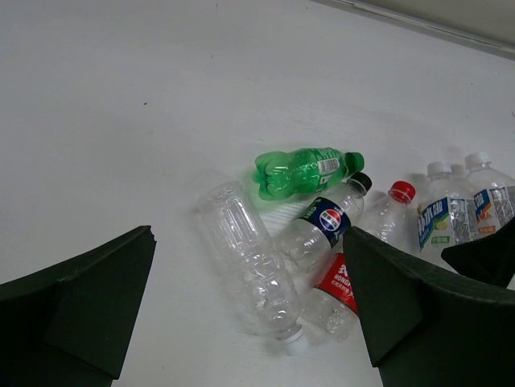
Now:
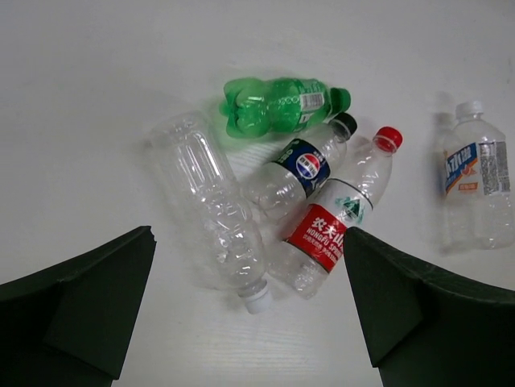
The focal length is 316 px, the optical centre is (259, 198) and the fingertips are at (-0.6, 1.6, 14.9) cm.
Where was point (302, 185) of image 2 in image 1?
[327, 236]
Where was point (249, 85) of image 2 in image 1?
[275, 157]
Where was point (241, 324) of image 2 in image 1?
[281, 368]
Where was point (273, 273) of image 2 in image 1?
[307, 318]
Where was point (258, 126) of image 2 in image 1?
[285, 190]
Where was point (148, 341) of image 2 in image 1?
[196, 385]
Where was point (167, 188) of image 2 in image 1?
[212, 245]
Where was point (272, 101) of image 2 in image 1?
[294, 169]
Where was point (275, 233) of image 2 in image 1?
[307, 282]
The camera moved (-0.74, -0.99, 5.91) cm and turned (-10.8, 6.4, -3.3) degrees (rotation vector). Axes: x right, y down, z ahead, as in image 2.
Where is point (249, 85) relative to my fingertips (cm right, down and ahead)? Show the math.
In image 1: (275, 157)
Lens distortion: small
Corrected for the turn = (275, 157) rotated by (10.8, -6.4, 3.3) degrees = (244, 94)
Shift in y = 94 - 85 = 9 px, too small to triangulate
Depth by eye ≈ 30.9 cm
Right of the camera = (x - centre x) · depth / focal length = (249 - 259) · 30.9 / 316 = -1.0 cm
Down from the camera = (y - centre y) · depth / focal length = (85 - 198) · 30.9 / 316 = -11.0 cm
Offset = (right, down, depth) - fingertips = (-1.0, -11.0, 30.9) - (-0.6, 1.6, 14.9) = (-0.4, -12.6, 16.0) cm
Would closing now pinch that exact spot? no
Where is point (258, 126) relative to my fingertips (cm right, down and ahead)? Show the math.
In image 1: (285, 190)
Lens distortion: small
Corrected for the turn = (285, 190) rotated by (10.8, -6.4, 3.3) degrees = (252, 130)
Shift in x = 252 - 258 = -6 px, too small to triangulate
Depth by eye ≈ 31.6 cm
Right of the camera = (x - centre x) · depth / focal length = (258 - 259) · 31.6 / 316 = -0.1 cm
Down from the camera = (y - centre y) · depth / focal length = (126 - 198) · 31.6 / 316 = -7.2 cm
Offset = (right, down, depth) - fingertips = (-0.1, -7.2, 31.6) - (-0.6, 1.6, 14.9) = (0.5, -8.8, 16.7) cm
Would closing now pinch that exact spot? no
